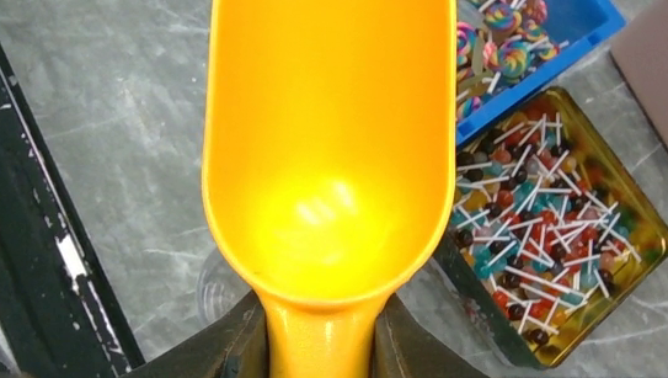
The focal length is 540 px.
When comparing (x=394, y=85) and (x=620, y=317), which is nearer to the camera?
(x=394, y=85)

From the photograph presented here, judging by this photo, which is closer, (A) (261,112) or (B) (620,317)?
(A) (261,112)

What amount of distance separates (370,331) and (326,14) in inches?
3.32

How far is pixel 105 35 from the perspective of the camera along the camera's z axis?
42.4 centimetres

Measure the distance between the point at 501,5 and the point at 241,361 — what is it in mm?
397

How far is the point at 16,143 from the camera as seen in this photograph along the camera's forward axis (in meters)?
0.385

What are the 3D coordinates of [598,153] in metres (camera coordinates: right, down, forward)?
(0.228, -0.030, 0.456)

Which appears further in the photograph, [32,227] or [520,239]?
[520,239]

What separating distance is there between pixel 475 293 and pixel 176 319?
8.55 inches

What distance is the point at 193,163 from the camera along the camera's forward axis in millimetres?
411

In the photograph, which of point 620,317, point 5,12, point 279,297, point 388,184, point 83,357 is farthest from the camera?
point 620,317

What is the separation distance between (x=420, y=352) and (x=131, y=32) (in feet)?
1.348

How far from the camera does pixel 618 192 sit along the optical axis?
0.457 m

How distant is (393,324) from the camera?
4.12 inches

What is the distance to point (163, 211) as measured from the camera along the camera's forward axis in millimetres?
395

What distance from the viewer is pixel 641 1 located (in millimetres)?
570

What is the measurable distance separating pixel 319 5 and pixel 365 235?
0.206ft

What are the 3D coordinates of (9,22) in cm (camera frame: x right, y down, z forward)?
(-24.3, -12.4, 41.0)

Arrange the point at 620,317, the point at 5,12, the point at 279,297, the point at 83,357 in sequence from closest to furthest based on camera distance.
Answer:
the point at 279,297
the point at 83,357
the point at 5,12
the point at 620,317

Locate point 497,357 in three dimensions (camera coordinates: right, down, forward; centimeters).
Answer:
(13.2, 13.6, 42.0)

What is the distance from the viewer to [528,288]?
0.424m

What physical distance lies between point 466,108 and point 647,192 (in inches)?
9.50

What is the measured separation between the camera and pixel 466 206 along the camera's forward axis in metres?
0.438
